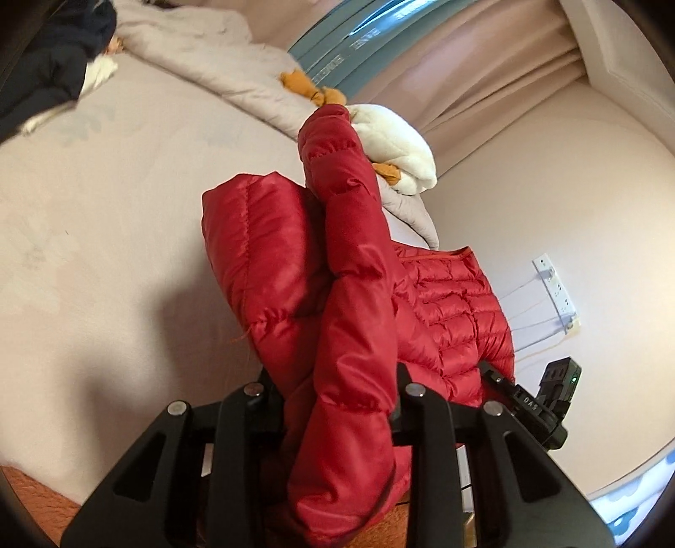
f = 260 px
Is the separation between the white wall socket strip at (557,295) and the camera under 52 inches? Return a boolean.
True
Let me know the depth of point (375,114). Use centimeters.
82.3 centimeters
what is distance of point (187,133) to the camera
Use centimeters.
37.2 centimeters
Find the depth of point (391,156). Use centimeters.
86.8 centimeters
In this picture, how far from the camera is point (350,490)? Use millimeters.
50 millimeters
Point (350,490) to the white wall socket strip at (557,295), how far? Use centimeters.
128.2 centimeters
